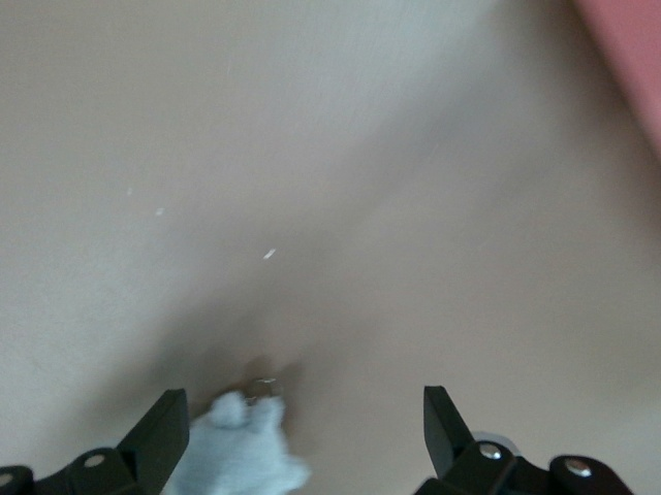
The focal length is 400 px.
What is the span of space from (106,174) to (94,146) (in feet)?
0.067

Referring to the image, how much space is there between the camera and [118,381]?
31.7cm

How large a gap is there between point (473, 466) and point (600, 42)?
0.311 m

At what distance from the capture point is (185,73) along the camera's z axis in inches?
10.69

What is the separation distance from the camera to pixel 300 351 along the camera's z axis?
1.062 ft

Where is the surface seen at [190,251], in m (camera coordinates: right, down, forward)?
(-0.107, 0.002, 0.299)

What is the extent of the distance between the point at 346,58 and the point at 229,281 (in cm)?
18.3

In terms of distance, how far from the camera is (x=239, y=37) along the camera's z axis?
26.8 cm

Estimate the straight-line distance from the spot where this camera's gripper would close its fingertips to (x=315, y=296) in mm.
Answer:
152

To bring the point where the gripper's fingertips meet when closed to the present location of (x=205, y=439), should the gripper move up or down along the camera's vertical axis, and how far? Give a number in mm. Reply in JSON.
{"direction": "down", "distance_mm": 83}

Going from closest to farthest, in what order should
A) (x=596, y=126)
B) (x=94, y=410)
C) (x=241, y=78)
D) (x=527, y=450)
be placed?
1. (x=241, y=78)
2. (x=596, y=126)
3. (x=94, y=410)
4. (x=527, y=450)

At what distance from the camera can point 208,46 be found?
26.8 centimetres

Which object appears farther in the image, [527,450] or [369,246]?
[527,450]

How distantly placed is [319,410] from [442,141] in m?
0.239

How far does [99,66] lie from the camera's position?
0.875 ft

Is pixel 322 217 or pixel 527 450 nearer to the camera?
pixel 322 217

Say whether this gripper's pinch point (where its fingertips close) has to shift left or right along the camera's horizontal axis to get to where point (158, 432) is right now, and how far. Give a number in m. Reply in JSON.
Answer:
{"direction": "left", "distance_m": 0.043}

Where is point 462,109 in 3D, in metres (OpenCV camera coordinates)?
(0.094, -0.101, 0.288)

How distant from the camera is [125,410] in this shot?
12.73 inches

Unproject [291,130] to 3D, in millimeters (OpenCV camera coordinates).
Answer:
(-29, -85, 284)

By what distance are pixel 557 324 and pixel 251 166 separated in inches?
10.99

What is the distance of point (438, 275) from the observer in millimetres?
316

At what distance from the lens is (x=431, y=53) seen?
0.278 metres

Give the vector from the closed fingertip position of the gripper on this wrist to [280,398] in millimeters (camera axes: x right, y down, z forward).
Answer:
(-33, 64, 167)

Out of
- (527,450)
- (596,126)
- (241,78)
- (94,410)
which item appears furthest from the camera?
(527,450)

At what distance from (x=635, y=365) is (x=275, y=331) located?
0.314 m
